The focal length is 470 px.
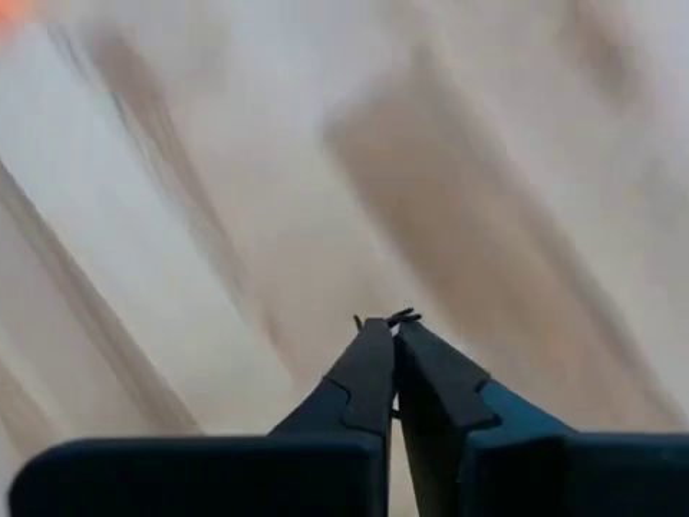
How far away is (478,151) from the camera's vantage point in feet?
0.452

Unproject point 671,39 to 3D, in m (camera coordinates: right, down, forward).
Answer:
(0.093, -0.062, 0.129)

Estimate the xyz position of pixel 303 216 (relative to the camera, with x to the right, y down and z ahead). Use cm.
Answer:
(-1.3, -1.3, 14.5)

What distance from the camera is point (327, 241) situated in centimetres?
14.6

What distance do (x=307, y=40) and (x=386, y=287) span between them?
7.8cm

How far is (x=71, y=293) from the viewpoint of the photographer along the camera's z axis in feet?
0.511

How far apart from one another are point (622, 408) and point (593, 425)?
0.41 inches

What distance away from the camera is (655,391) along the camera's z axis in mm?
143

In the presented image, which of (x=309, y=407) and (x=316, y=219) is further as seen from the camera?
(x=316, y=219)

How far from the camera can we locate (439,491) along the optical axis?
7.1 cm

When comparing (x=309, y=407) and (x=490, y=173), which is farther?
(x=490, y=173)

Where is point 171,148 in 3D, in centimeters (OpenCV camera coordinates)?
(-5.4, -3.4, 14.6)

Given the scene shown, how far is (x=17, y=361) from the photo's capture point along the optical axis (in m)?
0.161

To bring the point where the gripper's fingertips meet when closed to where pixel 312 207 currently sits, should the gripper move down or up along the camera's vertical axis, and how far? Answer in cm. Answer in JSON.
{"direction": "up", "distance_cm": 3.4}

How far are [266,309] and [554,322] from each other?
0.297ft

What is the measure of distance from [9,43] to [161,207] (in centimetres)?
6.9

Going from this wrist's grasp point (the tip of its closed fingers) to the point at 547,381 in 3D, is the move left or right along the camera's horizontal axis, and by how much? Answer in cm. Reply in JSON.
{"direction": "right", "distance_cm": 5.1}

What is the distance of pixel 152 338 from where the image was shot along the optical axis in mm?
155

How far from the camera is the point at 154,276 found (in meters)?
0.152

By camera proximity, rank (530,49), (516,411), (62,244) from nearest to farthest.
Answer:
1. (516,411)
2. (530,49)
3. (62,244)

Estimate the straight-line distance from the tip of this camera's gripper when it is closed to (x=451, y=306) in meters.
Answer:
0.042

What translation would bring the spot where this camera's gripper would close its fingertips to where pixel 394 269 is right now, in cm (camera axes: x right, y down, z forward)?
(0.2, -1.5, 3.6)

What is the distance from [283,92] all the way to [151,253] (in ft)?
0.217

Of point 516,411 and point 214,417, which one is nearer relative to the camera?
point 516,411

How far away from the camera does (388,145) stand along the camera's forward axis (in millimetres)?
140

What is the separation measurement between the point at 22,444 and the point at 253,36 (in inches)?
6.29

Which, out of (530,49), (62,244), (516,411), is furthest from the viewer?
(62,244)
